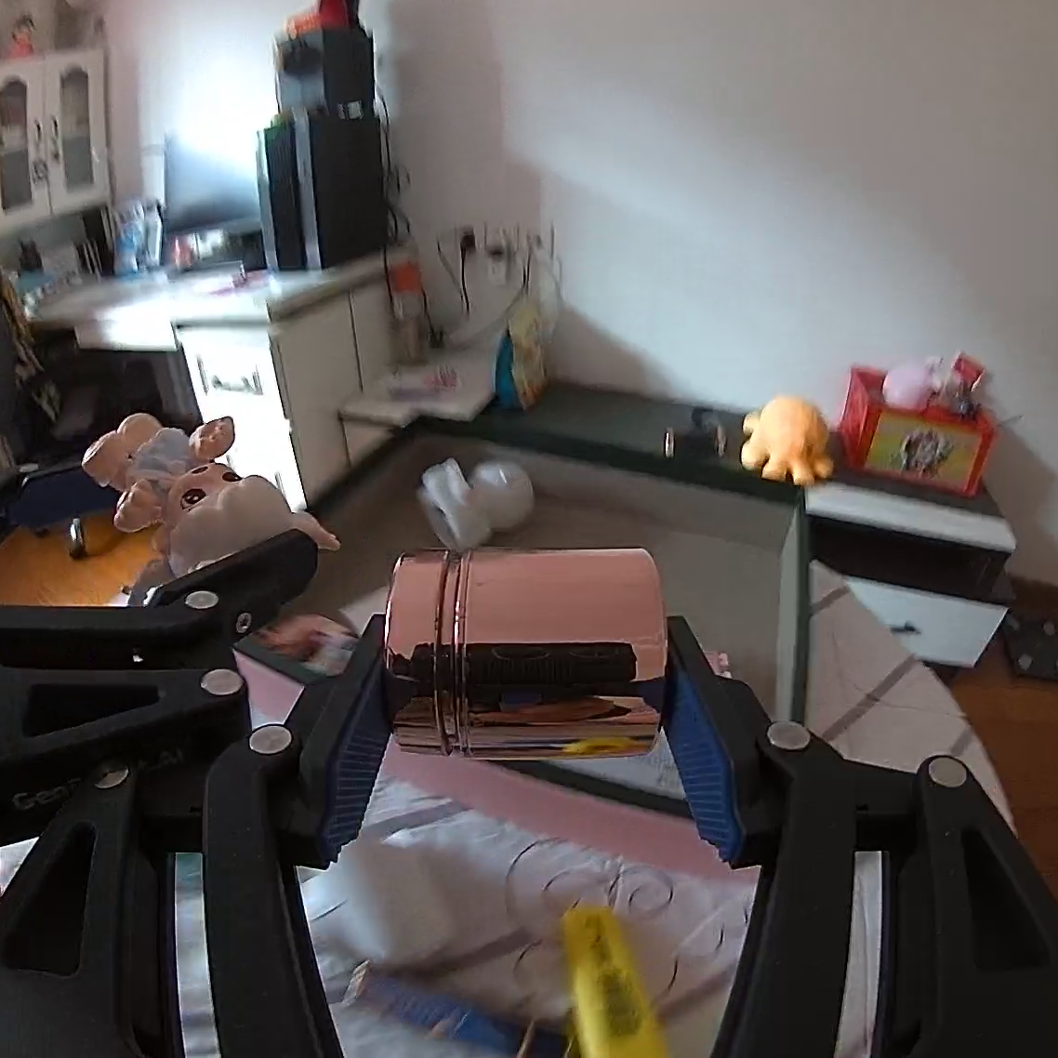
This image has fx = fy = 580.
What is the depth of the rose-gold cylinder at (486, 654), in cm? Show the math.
True size ~ 5.0 cm
Endpoints: (384, 654), (666, 654)
Size in the image = 666 - 384 = 282 px
Distance = focal length * true size / size in the image = 580 * 5.0 / 282 = 10.3 cm
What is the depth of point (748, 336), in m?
1.19
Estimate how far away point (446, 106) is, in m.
1.15
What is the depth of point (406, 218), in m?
1.32
